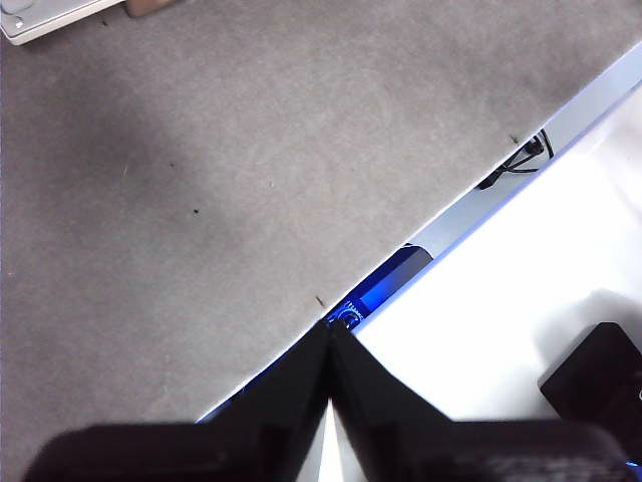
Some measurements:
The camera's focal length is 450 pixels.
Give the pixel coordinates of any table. 252,171
